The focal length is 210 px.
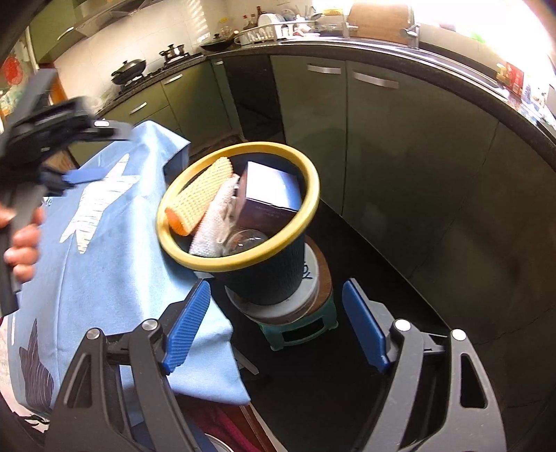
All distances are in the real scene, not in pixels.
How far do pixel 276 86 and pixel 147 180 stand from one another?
2.468 feet

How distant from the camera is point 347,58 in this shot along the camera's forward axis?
1.327ft

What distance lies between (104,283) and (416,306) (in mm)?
948

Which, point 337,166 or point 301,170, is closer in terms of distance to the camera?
point 301,170

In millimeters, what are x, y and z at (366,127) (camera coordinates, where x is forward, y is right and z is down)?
(521, 256, -286)

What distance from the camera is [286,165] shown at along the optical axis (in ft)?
1.079

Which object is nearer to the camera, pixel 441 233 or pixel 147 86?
pixel 441 233

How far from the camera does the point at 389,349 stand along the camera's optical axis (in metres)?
0.060

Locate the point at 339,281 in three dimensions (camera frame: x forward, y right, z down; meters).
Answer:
(0.827, 0.259, 0.218)

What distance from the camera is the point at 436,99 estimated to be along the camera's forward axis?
0.921 ft

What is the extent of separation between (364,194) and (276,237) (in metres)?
0.600

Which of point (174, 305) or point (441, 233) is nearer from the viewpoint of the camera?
point (174, 305)

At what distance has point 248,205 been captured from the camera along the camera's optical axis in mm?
256

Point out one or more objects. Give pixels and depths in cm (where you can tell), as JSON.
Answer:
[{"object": "orange foam net sleeve", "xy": [202, 201]}, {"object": "purple-brown box", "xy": [267, 197], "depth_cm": 26.0}, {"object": "green stool", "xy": [302, 330]}]

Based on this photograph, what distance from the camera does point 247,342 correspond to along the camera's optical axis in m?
0.736

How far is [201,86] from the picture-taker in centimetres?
127.8

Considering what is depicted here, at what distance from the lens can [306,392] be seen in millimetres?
591

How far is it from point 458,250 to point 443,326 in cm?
41.9
